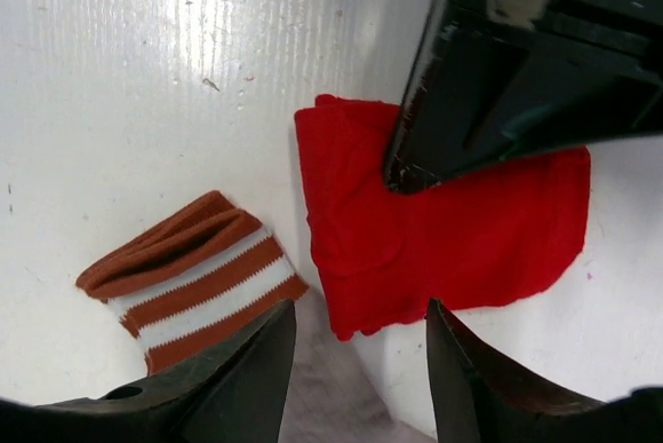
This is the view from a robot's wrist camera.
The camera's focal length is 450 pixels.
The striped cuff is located 3.1 inches from the end effector's fingertips.
